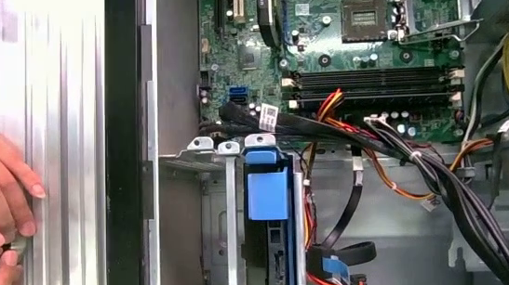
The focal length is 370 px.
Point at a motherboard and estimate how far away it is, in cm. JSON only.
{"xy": [299, 26], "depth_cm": 34.9}
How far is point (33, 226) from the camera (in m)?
0.378
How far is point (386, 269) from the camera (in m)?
0.351
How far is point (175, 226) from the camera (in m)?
0.283
